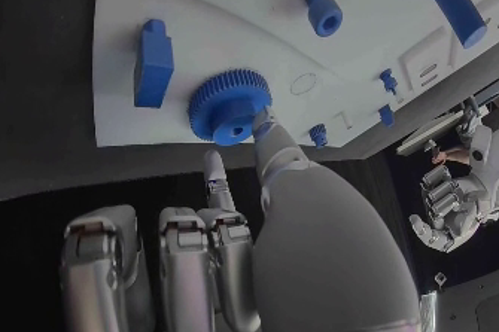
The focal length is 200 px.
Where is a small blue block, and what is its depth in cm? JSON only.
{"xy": [154, 61], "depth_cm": 6.1}
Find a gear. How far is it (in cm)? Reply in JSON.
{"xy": [228, 106], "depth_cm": 12.0}
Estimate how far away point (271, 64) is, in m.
0.120
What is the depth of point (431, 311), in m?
1.938
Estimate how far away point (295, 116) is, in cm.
19.8
